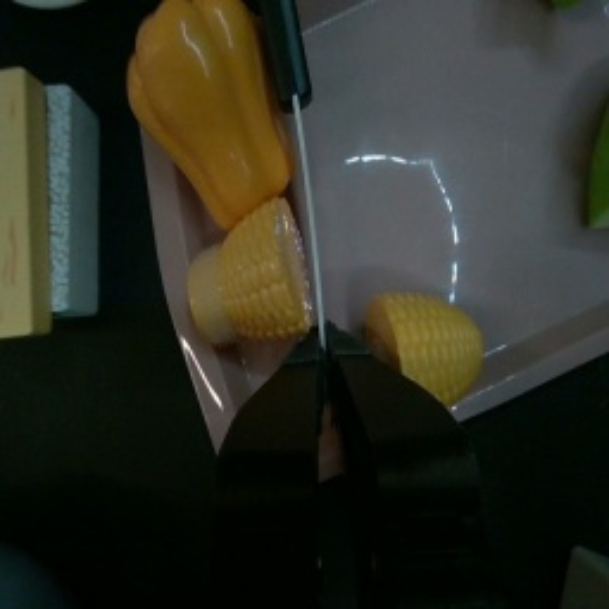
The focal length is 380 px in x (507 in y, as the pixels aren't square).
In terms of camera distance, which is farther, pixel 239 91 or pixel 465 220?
pixel 465 220

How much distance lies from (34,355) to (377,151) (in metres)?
0.158

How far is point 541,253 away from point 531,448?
0.188 ft

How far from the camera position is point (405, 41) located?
0.157 m

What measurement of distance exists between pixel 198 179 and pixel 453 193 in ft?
0.327

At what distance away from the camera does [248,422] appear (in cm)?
8.4

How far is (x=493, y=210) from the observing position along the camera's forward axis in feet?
0.491

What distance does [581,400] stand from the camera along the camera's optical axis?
143mm

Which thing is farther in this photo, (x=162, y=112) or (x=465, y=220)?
(x=465, y=220)

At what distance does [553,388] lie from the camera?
14.4 cm

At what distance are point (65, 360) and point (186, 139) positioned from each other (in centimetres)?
9.2

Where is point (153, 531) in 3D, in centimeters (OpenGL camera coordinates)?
(-6.0, -6.8, -14.8)

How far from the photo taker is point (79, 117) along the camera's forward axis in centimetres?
14.5

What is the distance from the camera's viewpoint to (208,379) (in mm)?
140

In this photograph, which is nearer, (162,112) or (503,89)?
(162,112)

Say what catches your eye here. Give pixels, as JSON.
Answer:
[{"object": "blade", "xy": [308, 198]}]

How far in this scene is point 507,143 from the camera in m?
0.152

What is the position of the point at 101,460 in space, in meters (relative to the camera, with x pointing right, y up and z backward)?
(-0.083, -0.047, -0.152)
